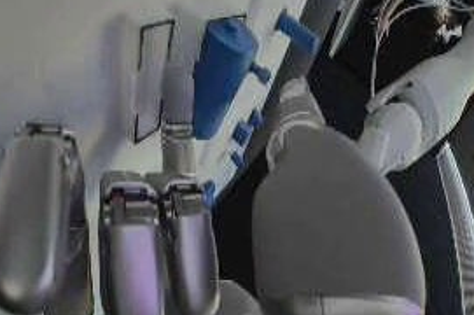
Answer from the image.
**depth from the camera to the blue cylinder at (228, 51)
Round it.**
Around 11 cm.

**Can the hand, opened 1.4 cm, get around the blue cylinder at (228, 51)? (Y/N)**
N.

